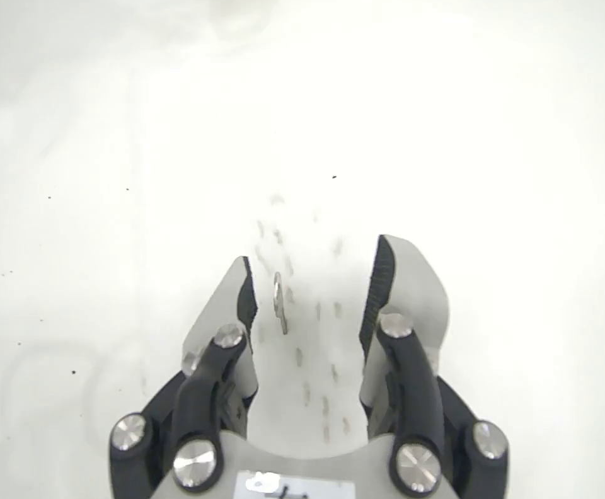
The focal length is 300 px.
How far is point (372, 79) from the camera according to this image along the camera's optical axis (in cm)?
16.5

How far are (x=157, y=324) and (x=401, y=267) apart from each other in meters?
0.118

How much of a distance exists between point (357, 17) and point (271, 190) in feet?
0.375

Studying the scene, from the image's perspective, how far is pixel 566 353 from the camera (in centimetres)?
13.4

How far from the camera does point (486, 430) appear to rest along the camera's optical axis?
6.6 cm

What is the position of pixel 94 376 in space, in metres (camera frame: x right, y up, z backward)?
(-0.104, -0.063, -0.144)

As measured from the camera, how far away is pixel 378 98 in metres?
0.162

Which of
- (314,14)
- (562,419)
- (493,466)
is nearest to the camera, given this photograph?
(493,466)

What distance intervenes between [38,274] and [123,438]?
0.466 feet

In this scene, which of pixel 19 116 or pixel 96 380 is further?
pixel 19 116

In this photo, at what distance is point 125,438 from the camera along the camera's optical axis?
0.209 ft

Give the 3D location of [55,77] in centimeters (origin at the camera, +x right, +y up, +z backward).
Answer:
(-15.6, 10.9, -18.1)

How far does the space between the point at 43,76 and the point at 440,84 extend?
24.2 centimetres

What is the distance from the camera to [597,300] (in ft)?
0.453

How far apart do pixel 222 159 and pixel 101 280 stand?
90mm

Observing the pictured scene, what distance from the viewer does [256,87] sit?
168mm

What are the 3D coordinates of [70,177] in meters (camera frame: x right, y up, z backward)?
(-0.132, 0.042, -0.166)

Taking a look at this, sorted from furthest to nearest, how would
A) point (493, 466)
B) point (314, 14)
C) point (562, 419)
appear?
point (314, 14)
point (562, 419)
point (493, 466)

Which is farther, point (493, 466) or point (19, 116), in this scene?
point (19, 116)

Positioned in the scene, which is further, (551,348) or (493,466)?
(551,348)

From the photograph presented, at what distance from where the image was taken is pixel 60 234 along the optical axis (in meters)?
0.160

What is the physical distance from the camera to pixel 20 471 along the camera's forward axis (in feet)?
0.453

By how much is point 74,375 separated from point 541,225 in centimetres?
24.4
